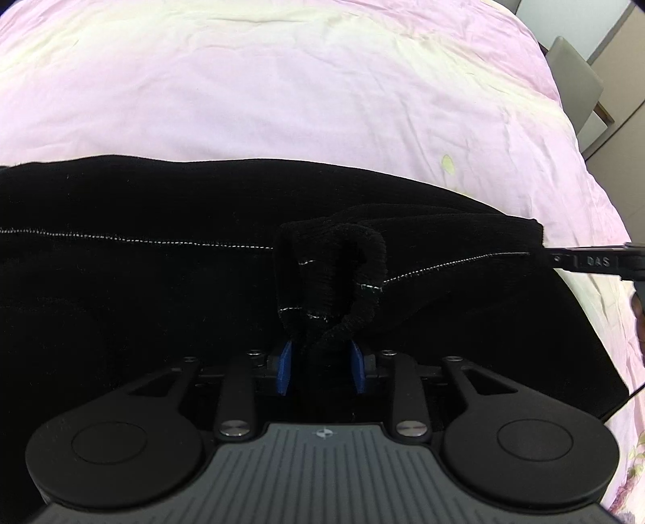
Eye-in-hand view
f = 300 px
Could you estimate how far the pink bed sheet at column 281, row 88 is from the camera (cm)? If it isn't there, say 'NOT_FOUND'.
25.3 centimetres or so.

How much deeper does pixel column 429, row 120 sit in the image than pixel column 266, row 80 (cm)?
It's 4.8 centimetres deeper.

